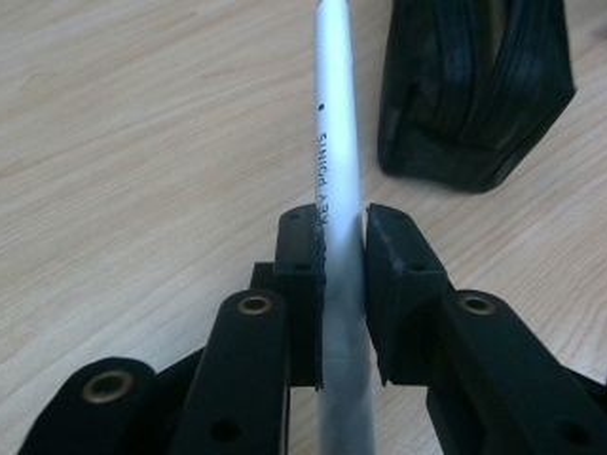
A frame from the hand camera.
Looking through the camera, the case near (x=471, y=86) is about 5.6 inches away.
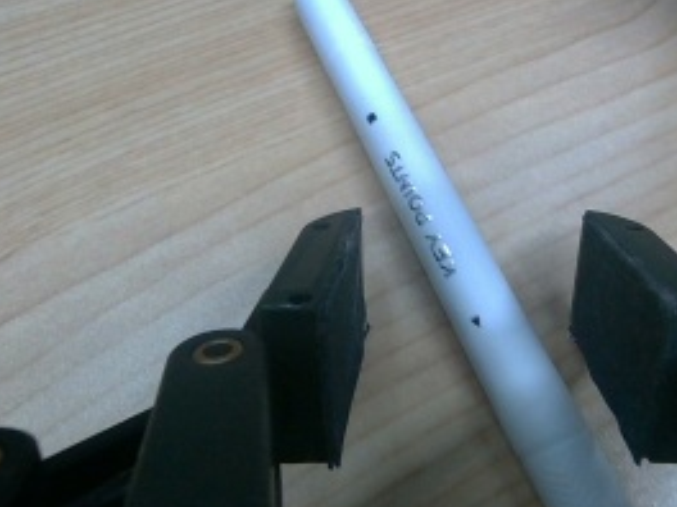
Looking through the camera, the point at (x=437, y=213) is about 4.1 inches away.
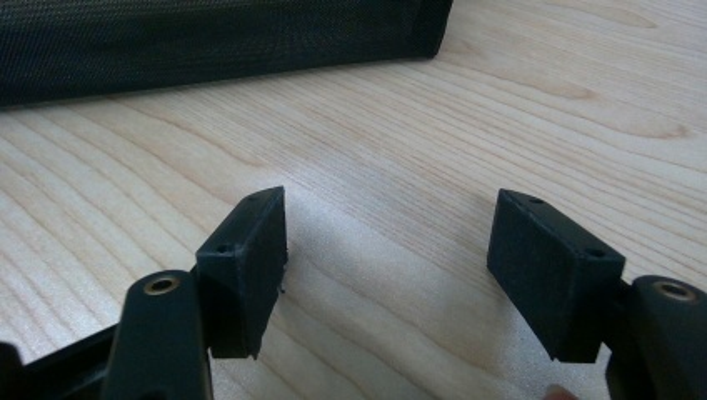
Looking through the camera, the point at (x=704, y=235) is about 4.3 inches away.
